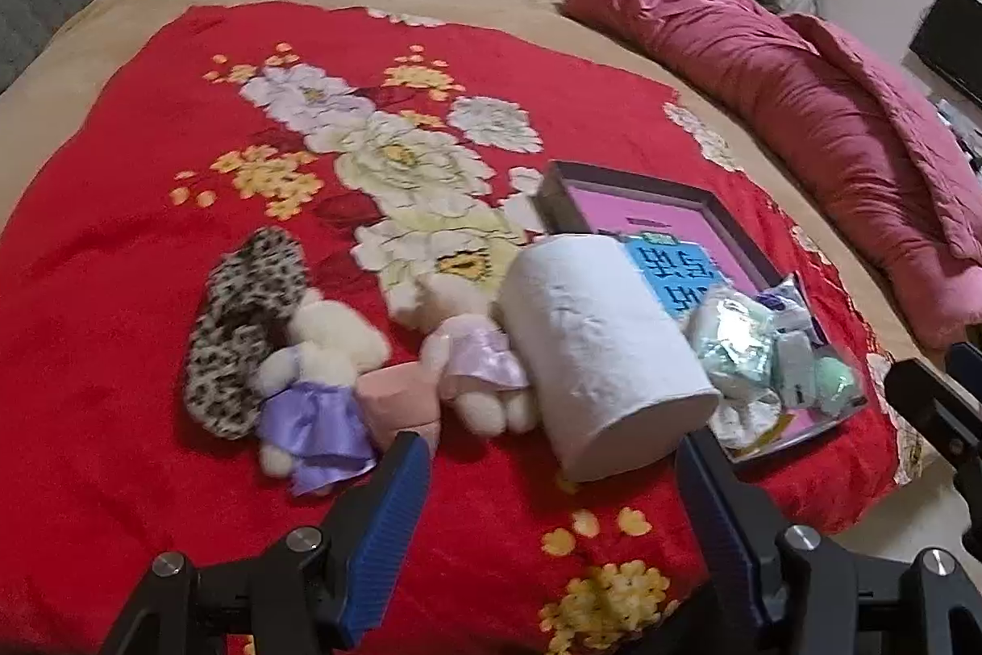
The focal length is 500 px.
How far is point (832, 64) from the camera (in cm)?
86.0
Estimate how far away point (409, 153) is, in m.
0.429
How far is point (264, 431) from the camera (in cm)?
19.3
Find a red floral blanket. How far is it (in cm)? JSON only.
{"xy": [398, 142], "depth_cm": 43.4}
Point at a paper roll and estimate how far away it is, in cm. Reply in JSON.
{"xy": [617, 379], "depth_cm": 23.4}
